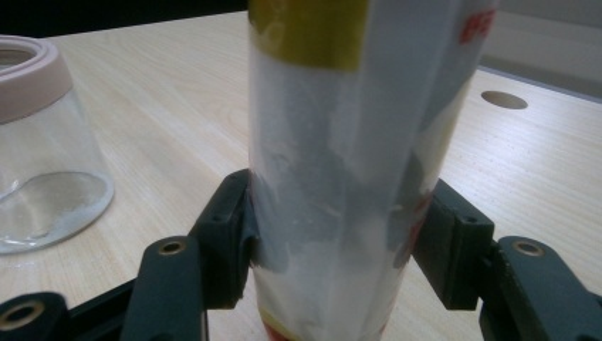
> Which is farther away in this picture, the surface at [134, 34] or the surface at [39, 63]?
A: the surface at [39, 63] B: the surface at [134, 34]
B
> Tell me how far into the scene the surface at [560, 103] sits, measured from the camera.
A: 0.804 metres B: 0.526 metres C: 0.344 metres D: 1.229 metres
C
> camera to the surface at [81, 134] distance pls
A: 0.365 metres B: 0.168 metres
B
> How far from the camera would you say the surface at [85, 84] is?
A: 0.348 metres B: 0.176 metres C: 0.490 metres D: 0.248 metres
A
